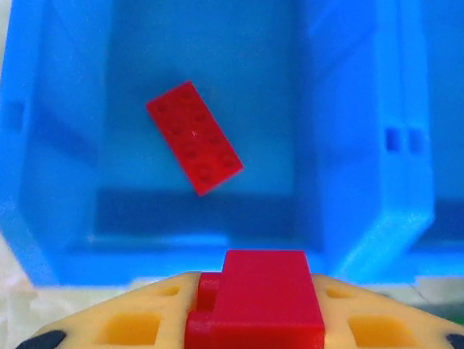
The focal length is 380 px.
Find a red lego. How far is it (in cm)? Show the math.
Position in the image: (191, 131)
Endpoints: (167, 92), (221, 181)
Size in pixels = √((221 - 167)² + (181 - 92)²) = 104 px
Physical size ≈ 6.3 cm
Distance from the camera = focal length · physical size / size in pixels = 380 · 6.3 / 104 = 23.0 cm
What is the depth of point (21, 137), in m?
0.129
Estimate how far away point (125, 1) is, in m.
0.254
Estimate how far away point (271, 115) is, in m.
0.261
